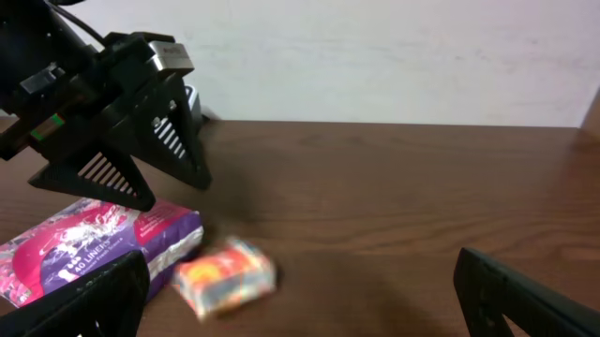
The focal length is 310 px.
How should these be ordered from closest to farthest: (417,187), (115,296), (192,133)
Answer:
(115,296) < (192,133) < (417,187)

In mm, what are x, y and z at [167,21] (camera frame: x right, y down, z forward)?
(-223, -251, 517)

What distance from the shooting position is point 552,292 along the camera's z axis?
6.7 centimetres

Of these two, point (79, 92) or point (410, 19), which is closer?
point (79, 92)

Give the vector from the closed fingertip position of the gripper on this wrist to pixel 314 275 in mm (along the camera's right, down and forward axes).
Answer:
(17, 68, 193)

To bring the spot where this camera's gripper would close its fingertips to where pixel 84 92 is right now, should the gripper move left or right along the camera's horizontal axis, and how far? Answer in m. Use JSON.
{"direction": "left", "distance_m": 0.103}

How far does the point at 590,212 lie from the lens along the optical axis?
1.212 feet

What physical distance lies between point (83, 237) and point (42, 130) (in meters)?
0.12

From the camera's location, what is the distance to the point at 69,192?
195 mm

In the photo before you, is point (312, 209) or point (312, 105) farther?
point (312, 105)

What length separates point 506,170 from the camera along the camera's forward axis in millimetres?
449

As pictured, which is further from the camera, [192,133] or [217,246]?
[217,246]

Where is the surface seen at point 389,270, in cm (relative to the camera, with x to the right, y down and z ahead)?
(8.9, 10.0, 29.4)

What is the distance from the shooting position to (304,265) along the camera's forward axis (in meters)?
0.30

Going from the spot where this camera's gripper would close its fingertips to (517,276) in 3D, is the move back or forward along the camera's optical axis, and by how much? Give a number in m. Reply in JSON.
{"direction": "back", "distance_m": 0.020}

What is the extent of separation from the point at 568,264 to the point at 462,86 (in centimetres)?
35.8

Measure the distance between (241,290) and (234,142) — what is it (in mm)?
319

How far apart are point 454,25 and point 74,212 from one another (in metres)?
0.59

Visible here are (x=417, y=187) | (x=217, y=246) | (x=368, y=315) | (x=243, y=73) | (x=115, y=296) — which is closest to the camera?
(x=115, y=296)

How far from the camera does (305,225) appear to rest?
347mm

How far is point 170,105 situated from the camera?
0.18 metres

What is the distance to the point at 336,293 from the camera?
27.1 cm

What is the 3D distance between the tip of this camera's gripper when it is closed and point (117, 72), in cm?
13.9

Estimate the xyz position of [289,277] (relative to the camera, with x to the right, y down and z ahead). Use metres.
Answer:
(-0.008, 0.104, 0.286)

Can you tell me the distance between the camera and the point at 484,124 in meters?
0.59

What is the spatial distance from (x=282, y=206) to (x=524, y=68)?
1.652ft

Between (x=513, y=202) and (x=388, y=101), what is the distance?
27.6 centimetres
